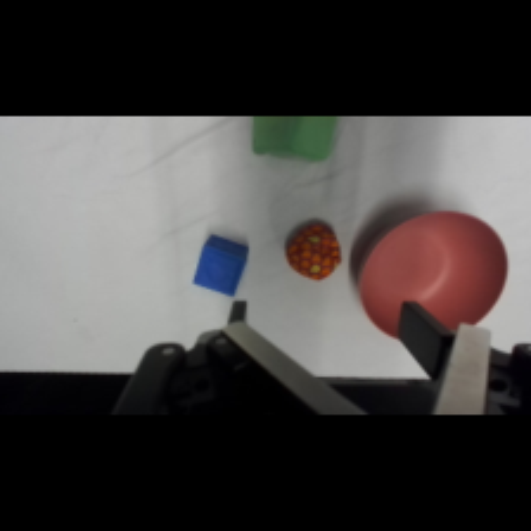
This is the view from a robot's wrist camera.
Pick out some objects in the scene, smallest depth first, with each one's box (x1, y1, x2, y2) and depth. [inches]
green block: [254, 116, 337, 161]; 12.6 in
orange patterned ball: [287, 223, 341, 280]; 13.9 in
blue block: [194, 237, 249, 296]; 14.3 in
red bowl: [360, 211, 507, 337]; 15.7 in

